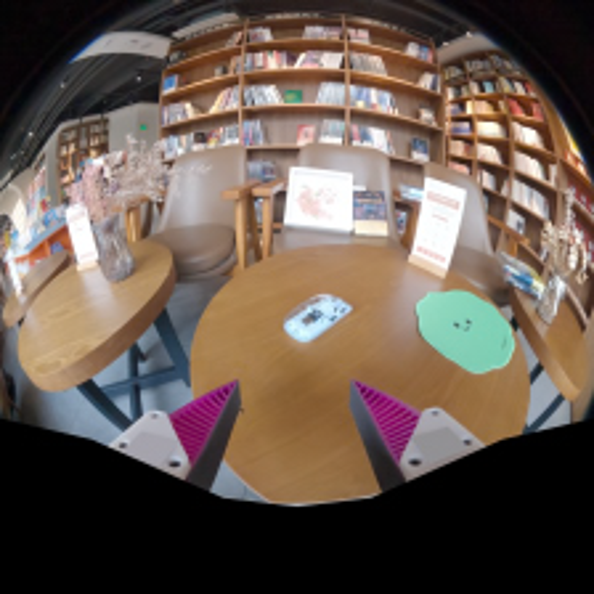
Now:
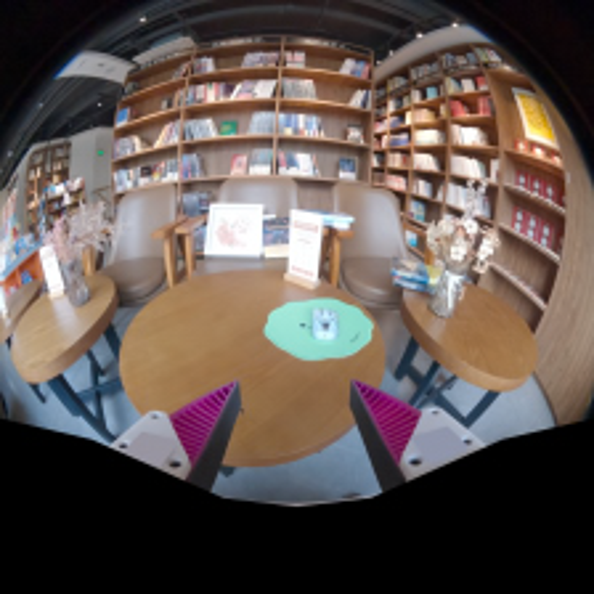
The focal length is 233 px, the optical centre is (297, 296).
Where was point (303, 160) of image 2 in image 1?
[377, 136]
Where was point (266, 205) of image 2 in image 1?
[355, 175]
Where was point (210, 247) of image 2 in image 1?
[291, 217]
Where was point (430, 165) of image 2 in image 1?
[494, 158]
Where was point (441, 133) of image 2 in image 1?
[502, 128]
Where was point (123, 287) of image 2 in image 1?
[181, 258]
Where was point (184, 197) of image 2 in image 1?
[248, 163]
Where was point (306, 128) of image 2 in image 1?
[378, 103]
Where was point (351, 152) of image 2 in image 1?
[422, 133]
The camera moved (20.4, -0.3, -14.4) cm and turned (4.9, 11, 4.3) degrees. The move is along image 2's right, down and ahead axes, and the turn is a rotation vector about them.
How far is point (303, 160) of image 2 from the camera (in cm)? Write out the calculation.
In image 1: (377, 136)
Lens distortion: too large to triangulate
Estimated depth ≈ 182.2 cm
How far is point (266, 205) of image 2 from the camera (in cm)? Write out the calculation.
In image 1: (355, 175)
Lens distortion: too large to triangulate
Estimated depth ≈ 118.9 cm
